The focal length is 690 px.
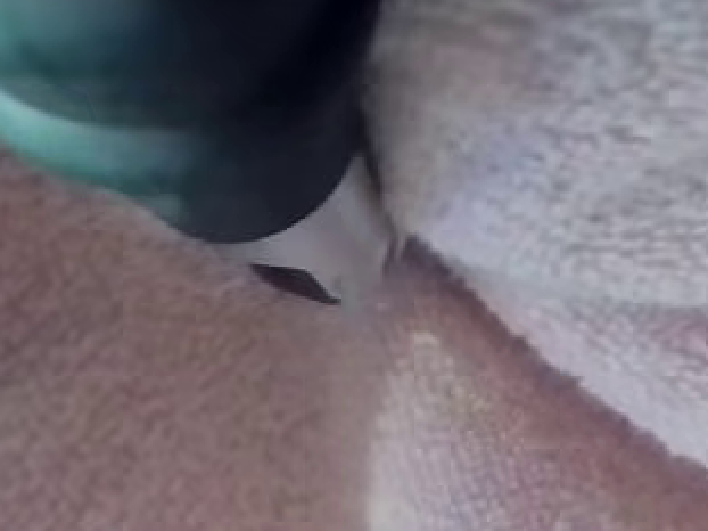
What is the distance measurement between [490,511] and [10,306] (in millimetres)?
62

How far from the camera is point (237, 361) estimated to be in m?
0.091

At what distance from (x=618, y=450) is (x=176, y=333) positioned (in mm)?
57

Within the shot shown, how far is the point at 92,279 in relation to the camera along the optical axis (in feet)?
0.275

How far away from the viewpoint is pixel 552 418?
0.087 meters

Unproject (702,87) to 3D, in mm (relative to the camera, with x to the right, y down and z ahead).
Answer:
(34, -17, 64)

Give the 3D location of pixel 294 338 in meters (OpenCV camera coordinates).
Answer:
(-0.008, 0.009, 0.093)

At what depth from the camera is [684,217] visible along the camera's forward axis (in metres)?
0.065

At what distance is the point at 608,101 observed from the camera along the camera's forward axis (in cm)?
6.5

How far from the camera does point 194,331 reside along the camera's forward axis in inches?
3.51

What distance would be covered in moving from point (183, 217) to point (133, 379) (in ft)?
0.094

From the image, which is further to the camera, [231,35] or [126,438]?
[126,438]

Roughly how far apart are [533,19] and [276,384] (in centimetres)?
5.6

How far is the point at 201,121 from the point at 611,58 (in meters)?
0.039

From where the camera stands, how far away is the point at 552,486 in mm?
84

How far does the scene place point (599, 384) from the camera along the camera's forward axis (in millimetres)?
87

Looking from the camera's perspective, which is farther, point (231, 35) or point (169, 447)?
point (169, 447)

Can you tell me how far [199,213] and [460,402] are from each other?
4.4 centimetres

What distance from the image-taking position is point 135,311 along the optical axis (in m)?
0.086

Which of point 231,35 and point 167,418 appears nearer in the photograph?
point 231,35

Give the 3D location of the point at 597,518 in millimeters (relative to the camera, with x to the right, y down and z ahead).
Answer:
(29, 30, 83)
